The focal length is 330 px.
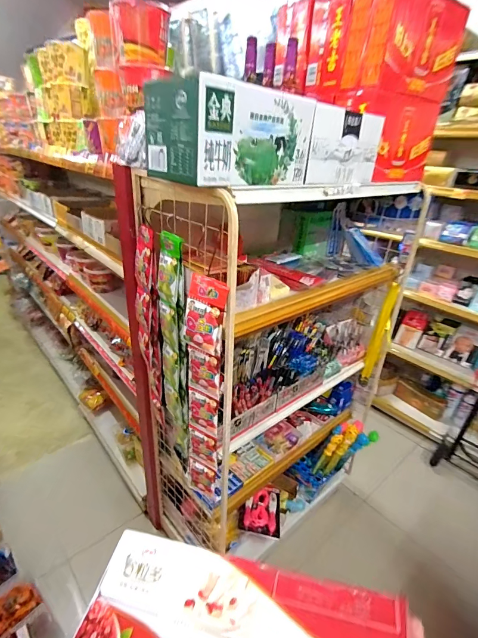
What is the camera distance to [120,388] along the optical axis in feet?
4.849

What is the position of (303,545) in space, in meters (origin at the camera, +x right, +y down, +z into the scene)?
(0.272, 0.967, 1.366)

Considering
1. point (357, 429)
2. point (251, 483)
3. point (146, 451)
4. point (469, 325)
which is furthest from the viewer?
point (469, 325)

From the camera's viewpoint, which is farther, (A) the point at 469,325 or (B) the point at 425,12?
(A) the point at 469,325

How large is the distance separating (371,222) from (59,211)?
125.6 cm

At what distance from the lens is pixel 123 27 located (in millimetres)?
766

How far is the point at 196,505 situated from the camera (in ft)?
3.492

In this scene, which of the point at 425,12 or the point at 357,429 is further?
the point at 357,429

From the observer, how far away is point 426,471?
1.802 metres

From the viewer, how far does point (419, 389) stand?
2093 millimetres

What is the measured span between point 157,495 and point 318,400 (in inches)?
30.19

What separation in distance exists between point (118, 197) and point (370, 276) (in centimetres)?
82.7

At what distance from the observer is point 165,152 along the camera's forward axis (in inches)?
23.53

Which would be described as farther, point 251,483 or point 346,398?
point 346,398

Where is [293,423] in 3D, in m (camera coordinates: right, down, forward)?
(0.217, 0.424, 1.322)

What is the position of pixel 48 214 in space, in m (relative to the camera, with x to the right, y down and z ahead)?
(-0.908, -0.488, 1.598)

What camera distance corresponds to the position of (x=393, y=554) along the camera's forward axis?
143.9cm

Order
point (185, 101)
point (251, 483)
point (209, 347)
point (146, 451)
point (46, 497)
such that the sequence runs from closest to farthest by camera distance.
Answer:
point (185, 101) → point (209, 347) → point (251, 483) → point (146, 451) → point (46, 497)

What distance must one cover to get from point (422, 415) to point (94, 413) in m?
1.906

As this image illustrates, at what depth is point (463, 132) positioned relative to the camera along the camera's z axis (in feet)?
5.516

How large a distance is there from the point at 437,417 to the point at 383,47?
1.939 metres

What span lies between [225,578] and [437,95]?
1.242 m

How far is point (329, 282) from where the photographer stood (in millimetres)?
976
